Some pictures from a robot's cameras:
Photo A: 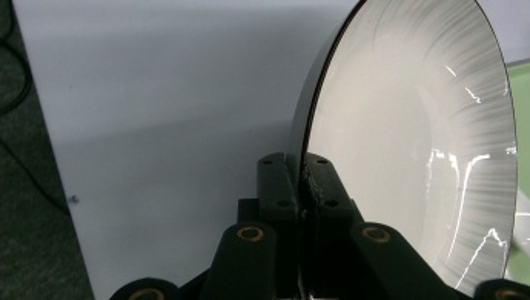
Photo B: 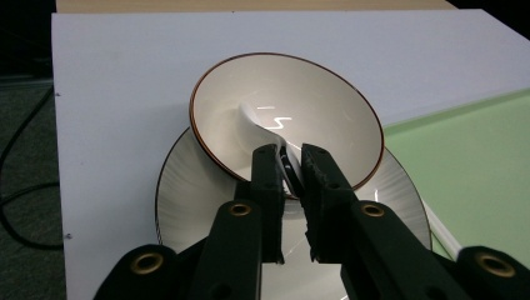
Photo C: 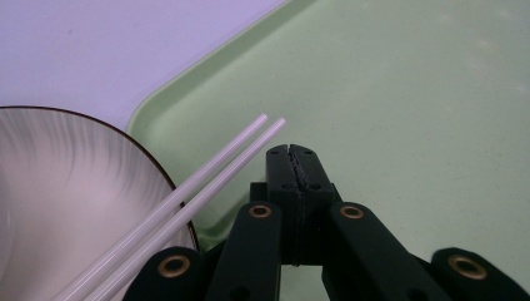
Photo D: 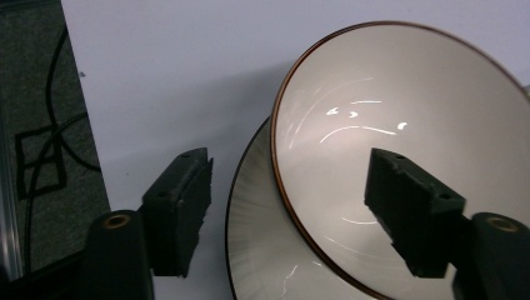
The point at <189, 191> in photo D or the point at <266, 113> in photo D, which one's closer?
the point at <189, 191> in photo D
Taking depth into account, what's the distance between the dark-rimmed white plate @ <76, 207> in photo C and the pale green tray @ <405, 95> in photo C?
19.4 cm
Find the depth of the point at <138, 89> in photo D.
17.6 cm
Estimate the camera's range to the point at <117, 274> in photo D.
5.2 cm
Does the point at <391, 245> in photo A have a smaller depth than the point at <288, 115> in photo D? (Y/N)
Y
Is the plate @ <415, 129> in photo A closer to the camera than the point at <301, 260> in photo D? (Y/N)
N
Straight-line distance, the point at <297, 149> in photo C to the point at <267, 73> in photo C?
8.8 cm
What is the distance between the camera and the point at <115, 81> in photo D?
17.6 cm
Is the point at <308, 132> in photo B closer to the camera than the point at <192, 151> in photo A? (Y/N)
N
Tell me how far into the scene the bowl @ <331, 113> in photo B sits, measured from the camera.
19.5 cm
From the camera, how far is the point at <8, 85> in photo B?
99.1 cm
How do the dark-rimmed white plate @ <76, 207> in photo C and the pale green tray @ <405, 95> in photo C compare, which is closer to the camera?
the dark-rimmed white plate
